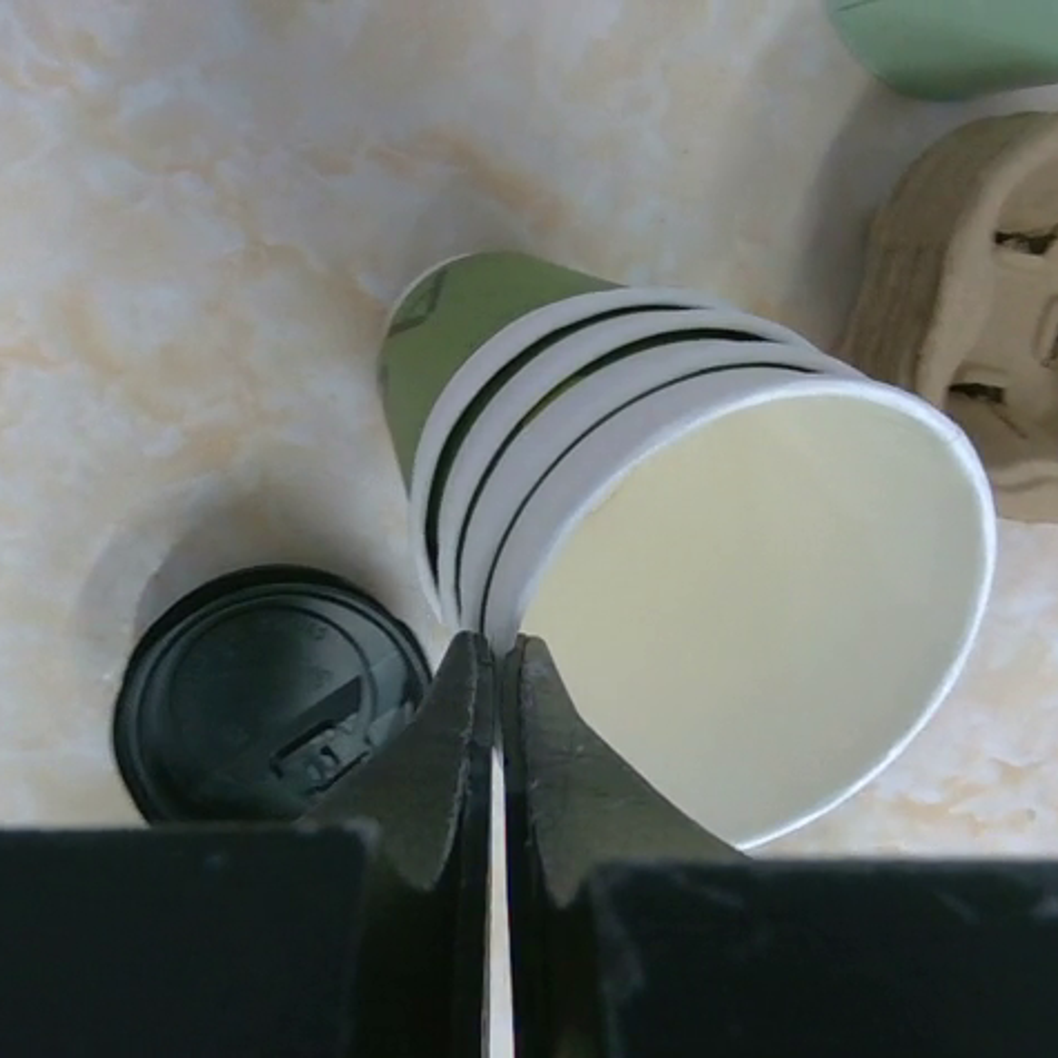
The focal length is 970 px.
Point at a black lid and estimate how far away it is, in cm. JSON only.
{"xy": [272, 689], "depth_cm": 28.4}
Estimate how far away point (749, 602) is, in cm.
18.7
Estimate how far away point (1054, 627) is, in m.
0.382
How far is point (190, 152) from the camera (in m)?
0.256
